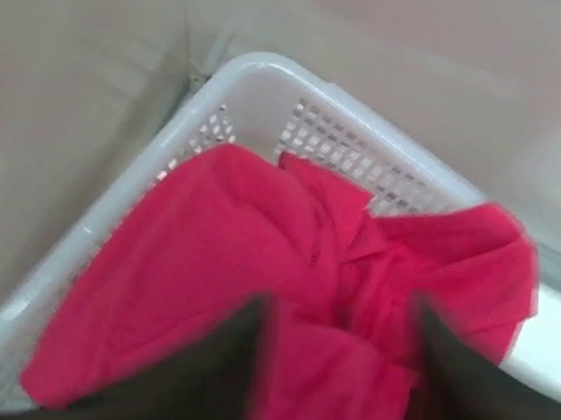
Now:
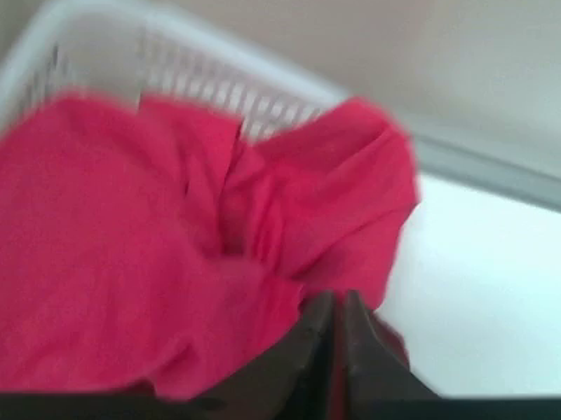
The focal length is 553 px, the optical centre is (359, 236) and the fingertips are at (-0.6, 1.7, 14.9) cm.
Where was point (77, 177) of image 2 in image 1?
[218, 228]
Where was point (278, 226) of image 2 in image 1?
[386, 305]
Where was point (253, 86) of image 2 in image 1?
[391, 168]
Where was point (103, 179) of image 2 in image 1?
[242, 236]
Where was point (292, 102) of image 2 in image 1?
[426, 192]
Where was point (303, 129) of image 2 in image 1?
[432, 218]
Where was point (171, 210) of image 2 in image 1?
[295, 274]
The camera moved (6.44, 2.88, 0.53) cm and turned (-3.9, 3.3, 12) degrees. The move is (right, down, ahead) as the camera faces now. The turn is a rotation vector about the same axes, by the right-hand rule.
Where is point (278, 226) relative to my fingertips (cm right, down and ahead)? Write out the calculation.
Match in image 1: (386, 305)
Lens distortion: small
With the camera's turn undone = (386, 305) rotated by (3.9, -3.3, -12) degrees = (364, 263)
Shift in x = 364 - 278 = 86 px
Pixels from centre = 364 - 359 = 5 px
Depth = (focal length * move right - pixels from centre * move ahead) / shift = (553 * 6.44 - 5 * 0.53) / 86 = (3561.32 - 2.65) / 86 = 3558.67 / 86 = 41.4 cm
Right of the camera = (x - centre x) * depth / focal length = (278 - 359) * 41.4 / 553 = -6.1 cm
Down from the camera = (y - centre y) * depth / focal length = (226 - 236) * 41.4 / 553 = -0.7 cm
From the fingertips = (right, down, depth) - fingertips = (-6.1, -0.7, 41.4) - (-0.6, 1.7, 14.9) = (-5.5, -2.4, 26.5) cm
If I closed now, would that point be between the fingertips? no
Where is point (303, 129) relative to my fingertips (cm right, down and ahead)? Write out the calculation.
Match in image 1: (432, 218)
Lens distortion: small
With the camera's turn undone = (432, 218) rotated by (3.9, -3.3, -12) degrees = (391, 169)
Shift in x = 391 - 303 = 88 px
Pixels from centre = 391 - 359 = 32 px
Depth = (focal length * move right - pixels from centre * move ahead) / shift = (553 * 6.44 - 32 * 0.53) / 88 = (3561.32 - 16.96) / 88 = 3544.36 / 88 = 40.3 cm
Right of the camera = (x - centre x) * depth / focal length = (303 - 359) * 40.3 / 553 = -4.1 cm
Down from the camera = (y - centre y) * depth / focal length = (129 - 236) * 40.3 / 553 = -7.8 cm
From the fingertips = (right, down, depth) - fingertips = (-4.1, -7.8, 40.3) - (-0.6, 1.7, 14.9) = (-3.5, -9.5, 25.4) cm
If I closed now, would that point be between the fingertips? no
